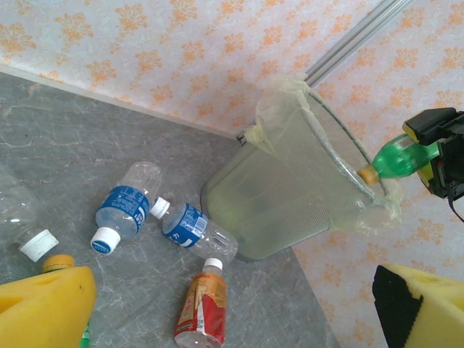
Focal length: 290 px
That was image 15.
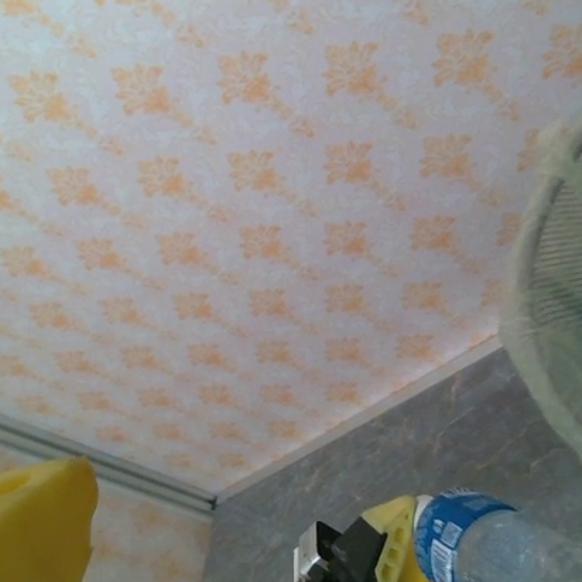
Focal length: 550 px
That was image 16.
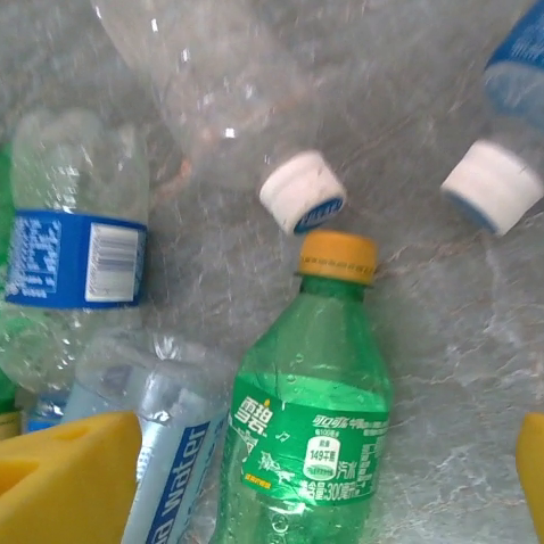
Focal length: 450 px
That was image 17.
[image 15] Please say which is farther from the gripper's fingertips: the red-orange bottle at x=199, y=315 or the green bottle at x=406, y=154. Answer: the green bottle
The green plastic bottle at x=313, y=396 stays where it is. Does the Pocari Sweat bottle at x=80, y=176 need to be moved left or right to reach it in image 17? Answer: right
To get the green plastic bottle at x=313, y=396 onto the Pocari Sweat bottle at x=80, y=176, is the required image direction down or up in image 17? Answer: up
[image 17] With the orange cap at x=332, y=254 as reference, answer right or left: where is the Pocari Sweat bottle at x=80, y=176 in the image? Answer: left
